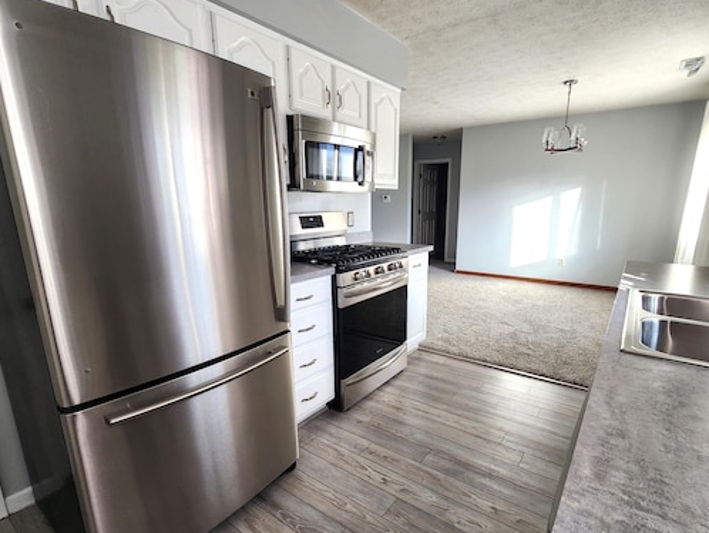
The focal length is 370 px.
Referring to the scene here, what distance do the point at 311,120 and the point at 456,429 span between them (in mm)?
1991

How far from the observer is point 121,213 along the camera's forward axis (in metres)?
1.09

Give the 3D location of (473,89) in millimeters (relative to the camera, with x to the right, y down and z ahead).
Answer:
(1277, -1865, 3968)

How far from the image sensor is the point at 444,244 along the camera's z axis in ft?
25.8

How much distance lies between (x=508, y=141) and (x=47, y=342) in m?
6.09

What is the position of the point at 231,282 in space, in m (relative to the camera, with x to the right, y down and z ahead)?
(-0.44, 0.07, 1.36)

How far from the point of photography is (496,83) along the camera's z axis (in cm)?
378

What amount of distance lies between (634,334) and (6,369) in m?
2.31

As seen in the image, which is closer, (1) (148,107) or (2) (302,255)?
(1) (148,107)

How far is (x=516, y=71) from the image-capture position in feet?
11.4

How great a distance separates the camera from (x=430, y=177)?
8003mm

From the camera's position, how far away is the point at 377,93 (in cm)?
284

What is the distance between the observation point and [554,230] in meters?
5.47

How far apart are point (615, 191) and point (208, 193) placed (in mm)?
5588

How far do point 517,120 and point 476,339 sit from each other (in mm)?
3818

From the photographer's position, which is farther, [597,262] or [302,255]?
[597,262]

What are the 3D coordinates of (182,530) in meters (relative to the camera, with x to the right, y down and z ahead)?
(-0.61, 0.95, 1.28)

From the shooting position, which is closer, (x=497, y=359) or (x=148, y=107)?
(x=148, y=107)

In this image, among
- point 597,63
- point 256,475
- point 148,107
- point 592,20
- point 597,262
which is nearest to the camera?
point 148,107

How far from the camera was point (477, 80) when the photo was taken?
12.1ft

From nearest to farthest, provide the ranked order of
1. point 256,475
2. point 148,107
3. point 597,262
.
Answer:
point 148,107 → point 256,475 → point 597,262

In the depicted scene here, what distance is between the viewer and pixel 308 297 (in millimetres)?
1937

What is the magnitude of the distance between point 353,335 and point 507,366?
1412 millimetres
